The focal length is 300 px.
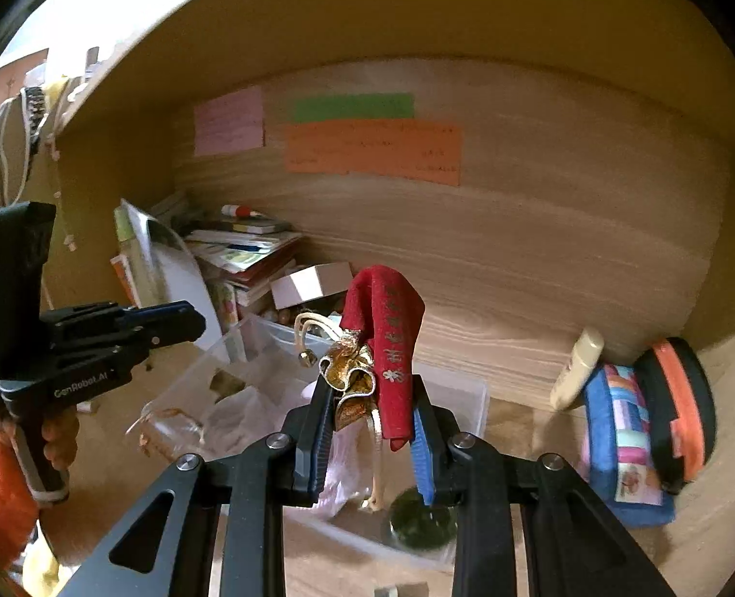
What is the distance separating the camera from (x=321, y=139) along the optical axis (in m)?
0.300

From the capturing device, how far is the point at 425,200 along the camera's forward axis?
11.49 inches

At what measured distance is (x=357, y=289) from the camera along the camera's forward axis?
0.129 meters

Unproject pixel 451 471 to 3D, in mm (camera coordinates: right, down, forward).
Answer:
(22, 46, 67)

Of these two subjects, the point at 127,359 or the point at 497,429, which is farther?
the point at 497,429

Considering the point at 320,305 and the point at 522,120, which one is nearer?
the point at 522,120

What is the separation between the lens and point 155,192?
39.4 centimetres

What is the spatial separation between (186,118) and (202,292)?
305 millimetres

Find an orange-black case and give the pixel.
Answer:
(682, 401)

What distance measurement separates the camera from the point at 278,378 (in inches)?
13.28

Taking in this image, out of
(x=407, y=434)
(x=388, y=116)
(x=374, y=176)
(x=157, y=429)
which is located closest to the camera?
(x=407, y=434)

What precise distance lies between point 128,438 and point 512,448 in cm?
42.8

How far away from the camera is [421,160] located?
0.272 m

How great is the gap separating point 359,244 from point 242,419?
229 mm

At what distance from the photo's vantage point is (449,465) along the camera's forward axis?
7.0cm

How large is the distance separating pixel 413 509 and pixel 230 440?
14.1 cm

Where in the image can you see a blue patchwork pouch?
(623, 435)

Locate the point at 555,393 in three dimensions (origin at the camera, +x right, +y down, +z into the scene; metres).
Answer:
(0.220, 0.108, 0.285)

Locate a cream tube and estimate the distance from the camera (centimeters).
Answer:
(577, 367), 24.7 centimeters

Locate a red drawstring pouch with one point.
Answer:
(389, 338)

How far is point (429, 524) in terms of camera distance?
12.3cm

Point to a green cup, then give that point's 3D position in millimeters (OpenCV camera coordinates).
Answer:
(420,522), at (29, 118, 124)
